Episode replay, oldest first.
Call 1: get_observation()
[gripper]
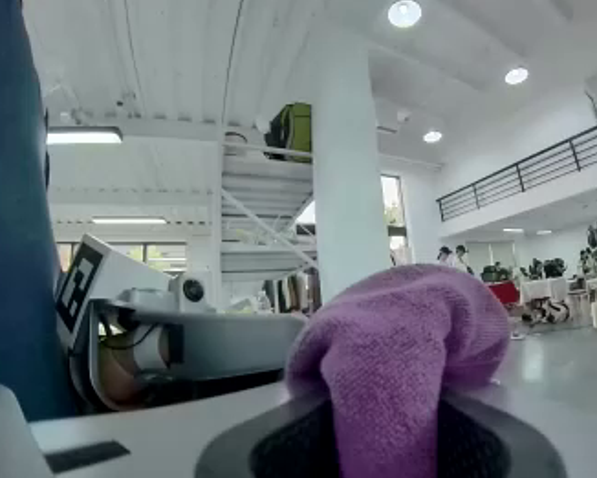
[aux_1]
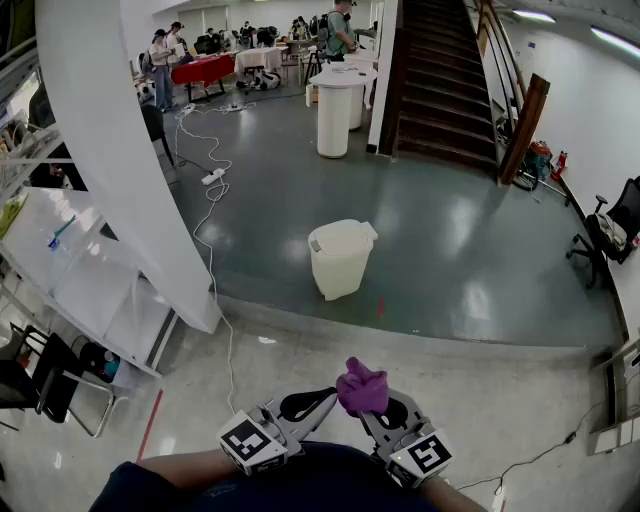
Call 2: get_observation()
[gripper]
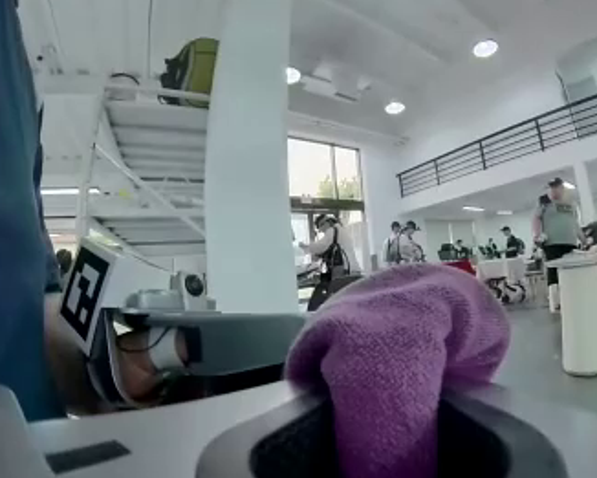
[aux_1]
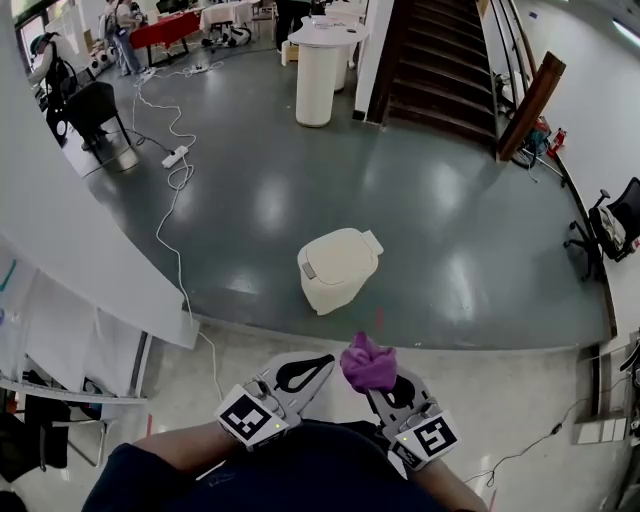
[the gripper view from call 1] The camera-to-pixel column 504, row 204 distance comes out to 555 centimetres.
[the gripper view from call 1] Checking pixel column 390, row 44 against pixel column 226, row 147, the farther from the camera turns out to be pixel column 390, row 44.
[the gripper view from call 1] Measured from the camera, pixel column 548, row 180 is 437 centimetres away.
